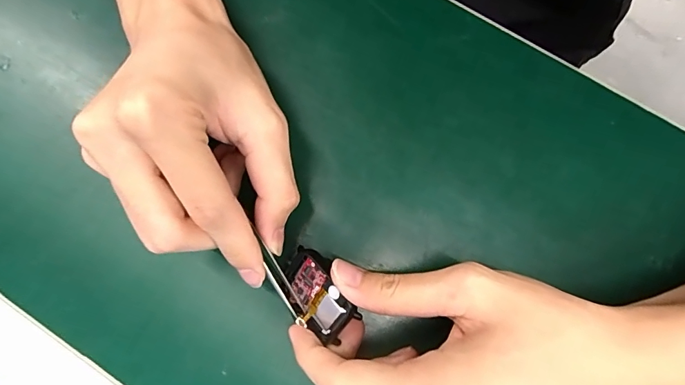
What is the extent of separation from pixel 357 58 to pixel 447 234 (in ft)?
0.401

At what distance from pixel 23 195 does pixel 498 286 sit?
270 mm

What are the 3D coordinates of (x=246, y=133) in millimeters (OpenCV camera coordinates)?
(-45, -28, 196)

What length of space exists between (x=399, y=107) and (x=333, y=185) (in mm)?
63

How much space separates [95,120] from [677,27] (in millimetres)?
1374

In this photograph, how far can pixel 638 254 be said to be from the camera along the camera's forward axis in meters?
0.234

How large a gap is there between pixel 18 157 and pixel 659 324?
346 millimetres

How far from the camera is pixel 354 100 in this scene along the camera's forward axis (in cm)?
25.6

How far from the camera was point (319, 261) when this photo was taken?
0.215 metres

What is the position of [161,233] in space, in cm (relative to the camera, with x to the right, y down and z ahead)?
(-7.7, 1.7, 17.6)

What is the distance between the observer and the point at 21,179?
247 mm

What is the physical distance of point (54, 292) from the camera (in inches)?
9.22

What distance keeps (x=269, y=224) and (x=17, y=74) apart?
0.198 meters

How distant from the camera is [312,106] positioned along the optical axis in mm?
256

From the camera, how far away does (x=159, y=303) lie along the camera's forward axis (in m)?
0.236

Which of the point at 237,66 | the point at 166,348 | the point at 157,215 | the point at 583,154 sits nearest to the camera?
the point at 157,215

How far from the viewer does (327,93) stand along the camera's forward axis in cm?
25.8

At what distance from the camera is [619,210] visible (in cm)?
24.6

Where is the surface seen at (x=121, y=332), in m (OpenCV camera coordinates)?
(-0.124, 0.078, 0.231)

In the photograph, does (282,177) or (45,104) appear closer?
(282,177)

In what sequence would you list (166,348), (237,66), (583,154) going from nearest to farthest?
(237,66) → (166,348) → (583,154)

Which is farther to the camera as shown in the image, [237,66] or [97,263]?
[97,263]
